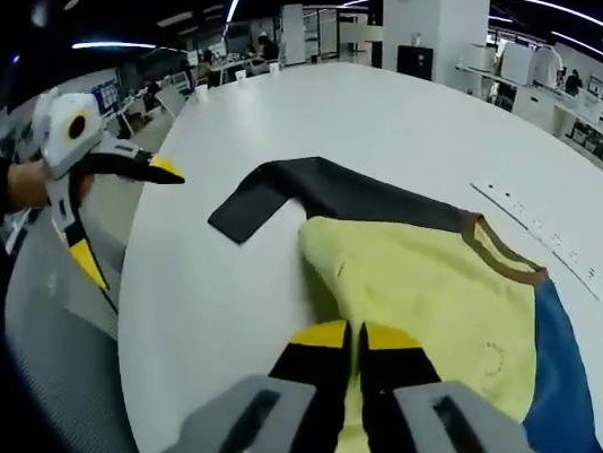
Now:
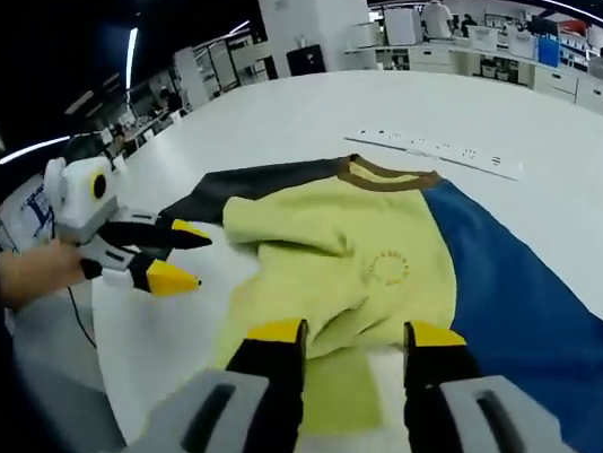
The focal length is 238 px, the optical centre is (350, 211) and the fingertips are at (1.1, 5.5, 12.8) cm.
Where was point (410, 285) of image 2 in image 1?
[500, 381]
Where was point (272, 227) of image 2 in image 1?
[382, 264]
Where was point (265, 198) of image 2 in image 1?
[382, 224]
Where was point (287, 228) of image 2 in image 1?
[398, 273]
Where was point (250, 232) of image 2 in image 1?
[350, 256]
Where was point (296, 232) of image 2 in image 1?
[406, 282]
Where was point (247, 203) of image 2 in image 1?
[359, 224]
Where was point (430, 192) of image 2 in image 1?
[539, 292]
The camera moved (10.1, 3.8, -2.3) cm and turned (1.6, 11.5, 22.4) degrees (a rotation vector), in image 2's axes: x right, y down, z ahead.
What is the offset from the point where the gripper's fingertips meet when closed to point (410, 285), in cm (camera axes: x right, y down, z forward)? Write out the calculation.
Match in image 1: (500, 381)
Lens distortion: too large to triangulate
Estimated depth: about 18.2 cm
Right of the camera: about 4.9 cm
Down from the camera: about 6.0 cm
From the fingertips = (right, down, depth) - fingertips = (4.9, 6.0, 18.2) - (1.1, 5.5, 12.8) = (3.8, 0.5, 5.4) cm
If I closed now, would that point be between the fingertips? no
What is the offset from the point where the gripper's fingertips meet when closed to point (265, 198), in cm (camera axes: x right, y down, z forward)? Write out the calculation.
Match in image 1: (382, 224)
Lens distortion: small
With the camera's turn undone = (382, 224) rotated by (-1.6, -11.5, -22.4) degrees = (339, 227)
Shift in x = 339 - 265 = 74 px
Pixels from centre = 339 - 350 = -11 px
Depth = (focal length * move right - pixels from centre * move ahead) / shift = (238 * 10.1 - (-11) * (-2.3)) / 74 = (2403.8 - 25.3) / 74 = 2378.5 / 74 = 32.1 cm
Right of the camera: about -11.8 cm
Down from the camera: about -1.8 cm
From the fingertips = (right, down, depth) - fingertips = (-11.8, -1.8, 32.1) - (1.1, 5.5, 12.8) = (-12.9, -7.3, 19.3) cm
If I closed now, would that point be between the fingertips? no
